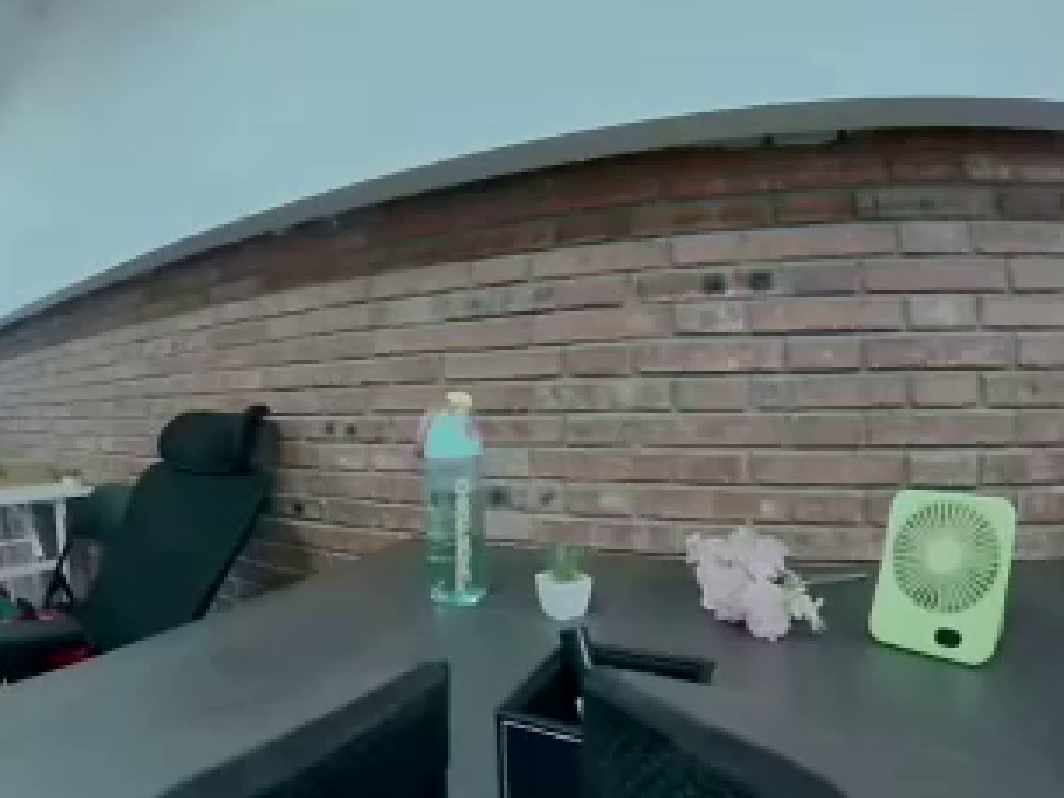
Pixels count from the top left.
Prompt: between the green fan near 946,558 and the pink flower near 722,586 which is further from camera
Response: pink flower

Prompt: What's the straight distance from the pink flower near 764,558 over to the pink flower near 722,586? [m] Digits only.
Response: 0.060

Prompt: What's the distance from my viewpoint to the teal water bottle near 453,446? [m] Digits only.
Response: 0.664

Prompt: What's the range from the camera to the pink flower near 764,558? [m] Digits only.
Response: 0.561

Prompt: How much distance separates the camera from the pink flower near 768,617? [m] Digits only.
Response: 0.520

